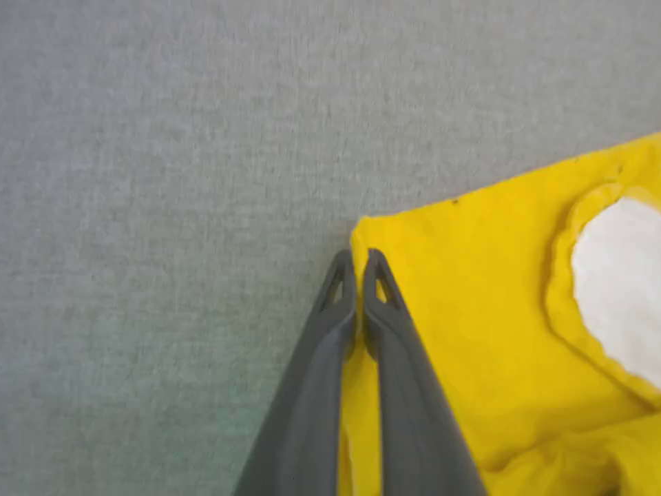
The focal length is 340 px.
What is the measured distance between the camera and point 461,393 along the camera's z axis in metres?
0.115

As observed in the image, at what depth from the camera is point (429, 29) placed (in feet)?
0.447

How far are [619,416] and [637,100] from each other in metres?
0.136

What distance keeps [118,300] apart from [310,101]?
9.7 cm

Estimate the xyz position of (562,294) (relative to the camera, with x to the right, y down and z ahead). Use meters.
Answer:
(0.086, 0.017, 0.120)

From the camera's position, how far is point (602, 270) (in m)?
0.122

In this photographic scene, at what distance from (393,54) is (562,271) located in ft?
0.354

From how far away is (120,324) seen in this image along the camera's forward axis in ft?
0.370

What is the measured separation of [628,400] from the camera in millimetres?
118

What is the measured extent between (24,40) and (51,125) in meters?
0.042

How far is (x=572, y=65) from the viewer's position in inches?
5.47

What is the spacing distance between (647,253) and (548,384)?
0.223 feet

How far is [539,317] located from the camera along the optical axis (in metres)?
0.121

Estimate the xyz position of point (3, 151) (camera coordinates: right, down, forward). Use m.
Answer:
(-0.119, -0.035, 0.120)

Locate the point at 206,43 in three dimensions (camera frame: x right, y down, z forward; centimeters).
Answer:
(-4.9, -8.0, 12.9)

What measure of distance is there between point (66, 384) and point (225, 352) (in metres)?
0.052

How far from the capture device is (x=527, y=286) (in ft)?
0.402

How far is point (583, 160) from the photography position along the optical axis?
0.130 m
